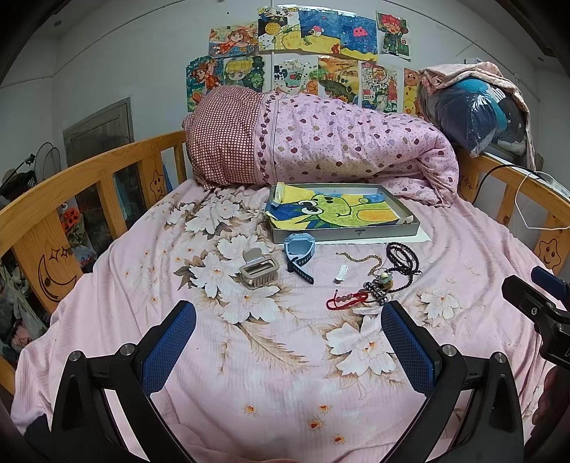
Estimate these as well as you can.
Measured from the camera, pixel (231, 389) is 0.195 meters away.
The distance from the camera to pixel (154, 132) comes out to 1.162 meters.
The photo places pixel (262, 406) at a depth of 0.180 meters.
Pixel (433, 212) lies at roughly 0.560 meters from the camera.
